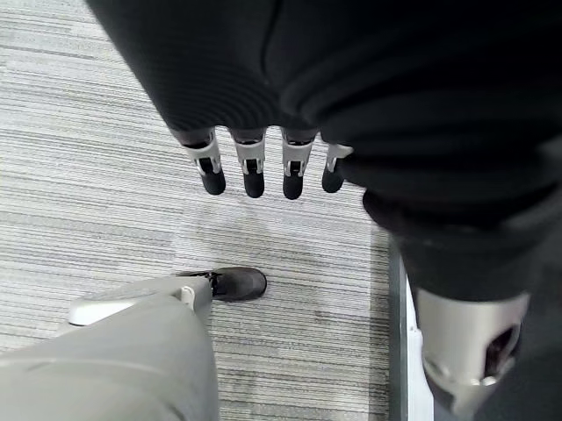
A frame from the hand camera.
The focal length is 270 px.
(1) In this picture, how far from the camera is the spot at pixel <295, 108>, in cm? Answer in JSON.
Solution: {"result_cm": 6}
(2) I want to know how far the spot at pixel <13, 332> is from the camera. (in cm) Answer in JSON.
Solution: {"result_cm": 46}
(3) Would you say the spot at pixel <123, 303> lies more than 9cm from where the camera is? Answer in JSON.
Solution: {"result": true}
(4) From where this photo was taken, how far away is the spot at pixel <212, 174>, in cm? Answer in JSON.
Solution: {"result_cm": 18}
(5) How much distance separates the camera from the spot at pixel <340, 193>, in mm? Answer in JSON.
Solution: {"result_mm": 606}
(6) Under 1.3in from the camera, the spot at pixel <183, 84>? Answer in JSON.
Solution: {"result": false}
